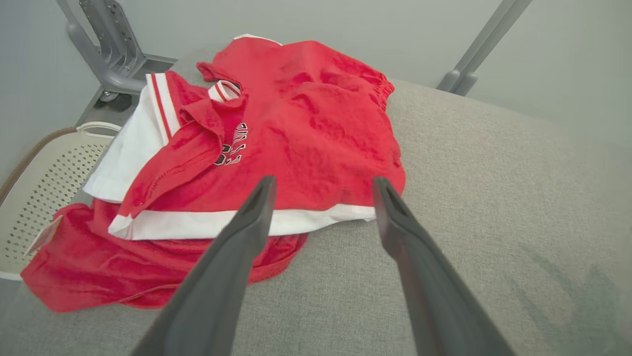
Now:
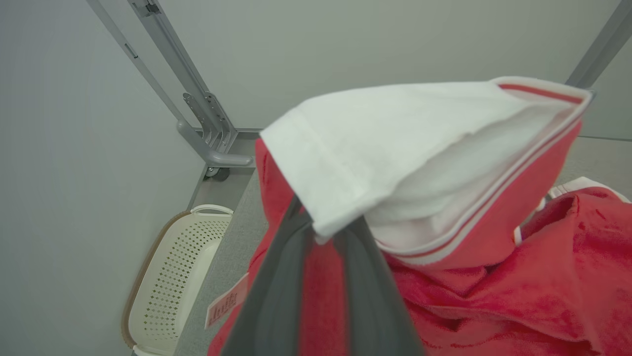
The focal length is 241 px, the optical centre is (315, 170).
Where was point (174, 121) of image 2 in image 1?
[63, 21]
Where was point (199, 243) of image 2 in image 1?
[86, 170]
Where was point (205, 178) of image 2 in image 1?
[99, 103]
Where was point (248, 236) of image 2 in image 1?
hidden
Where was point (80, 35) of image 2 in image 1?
out of view
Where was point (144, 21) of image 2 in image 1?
out of view
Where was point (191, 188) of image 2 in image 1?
[79, 110]
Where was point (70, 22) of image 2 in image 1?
out of view
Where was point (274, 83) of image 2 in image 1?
[197, 7]
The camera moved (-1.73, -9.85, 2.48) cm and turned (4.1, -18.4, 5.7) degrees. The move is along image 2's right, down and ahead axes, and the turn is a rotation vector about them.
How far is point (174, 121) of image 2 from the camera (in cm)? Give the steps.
Same point in image 1: (63, 21)
Lens distortion: too large to triangulate
Estimated depth ~ 58.4 cm
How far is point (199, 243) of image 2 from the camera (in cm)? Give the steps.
Same point in image 1: (86, 170)
Lens distortion: too large to triangulate
Estimated depth ~ 57.5 cm
